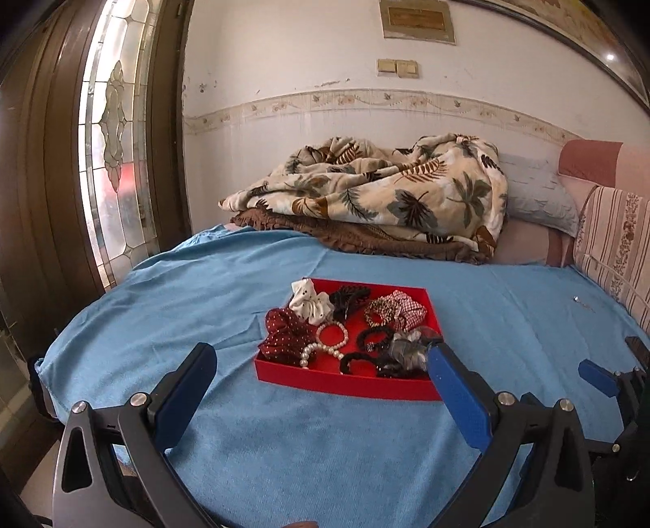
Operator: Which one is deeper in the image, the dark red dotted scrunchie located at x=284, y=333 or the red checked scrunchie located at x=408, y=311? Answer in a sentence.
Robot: Of the pair the red checked scrunchie located at x=408, y=311 and the dark red dotted scrunchie located at x=284, y=333, the one farther out is the red checked scrunchie.
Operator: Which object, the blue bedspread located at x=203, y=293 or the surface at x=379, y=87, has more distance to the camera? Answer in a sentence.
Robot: Ranking the blue bedspread located at x=203, y=293 and the surface at x=379, y=87 by depth, the farther comes out as the surface at x=379, y=87.
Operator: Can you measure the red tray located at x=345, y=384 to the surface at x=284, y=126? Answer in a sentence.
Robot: The distance of the red tray located at x=345, y=384 from the surface at x=284, y=126 is about 41.4 inches.
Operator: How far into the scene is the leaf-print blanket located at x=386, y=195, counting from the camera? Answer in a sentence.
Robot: The leaf-print blanket located at x=386, y=195 appears at a camera distance of 25.6 inches.
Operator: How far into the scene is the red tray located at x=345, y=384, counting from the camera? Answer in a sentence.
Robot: The camera sees the red tray located at x=345, y=384 at a depth of 10.2 inches.
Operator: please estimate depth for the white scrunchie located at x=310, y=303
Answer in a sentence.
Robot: Judging by eye, the white scrunchie located at x=310, y=303 is 15.5 inches from the camera.
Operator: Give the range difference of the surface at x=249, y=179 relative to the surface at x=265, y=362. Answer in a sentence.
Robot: The surface at x=249, y=179 is more remote from the camera than the surface at x=265, y=362 by 32.5 inches.
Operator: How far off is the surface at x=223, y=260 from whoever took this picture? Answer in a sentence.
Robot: The surface at x=223, y=260 lies at roughly 25.3 inches from the camera.
